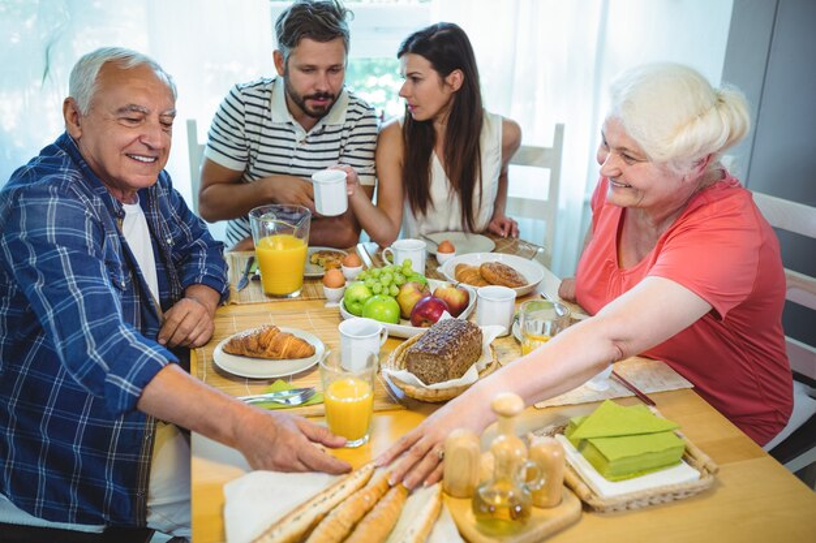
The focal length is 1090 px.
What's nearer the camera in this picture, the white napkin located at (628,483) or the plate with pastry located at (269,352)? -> white napkin
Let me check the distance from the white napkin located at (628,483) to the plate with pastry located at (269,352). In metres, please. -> 0.72
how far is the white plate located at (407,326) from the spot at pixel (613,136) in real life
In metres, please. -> 0.54
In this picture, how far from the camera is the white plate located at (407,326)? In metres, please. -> 2.14
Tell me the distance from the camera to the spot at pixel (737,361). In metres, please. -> 2.20
